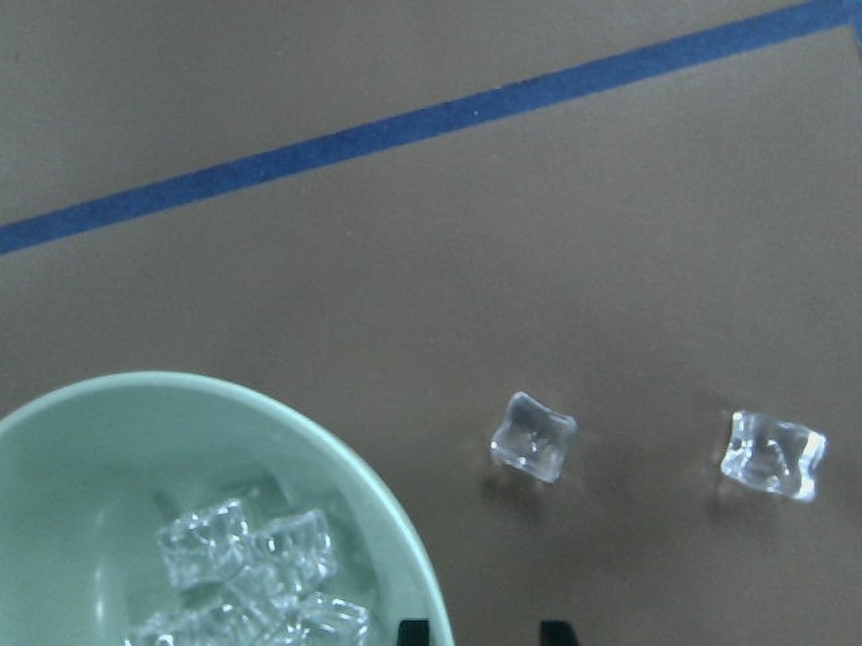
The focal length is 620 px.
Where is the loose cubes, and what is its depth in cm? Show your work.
Pixel: (532, 435)
Opposite edges: (501, 424), (567, 452)
Span in the image = sqrt((567 - 501)^2 + (452 - 424)^2) = 72 px
True span ≈ 2.0 cm
Distance from the camera = focal length * true span / span in the image = 620 * 2.0 / 72 = 17.2 cm
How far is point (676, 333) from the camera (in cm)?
17.5
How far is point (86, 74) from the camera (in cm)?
21.5
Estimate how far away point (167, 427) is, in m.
0.161
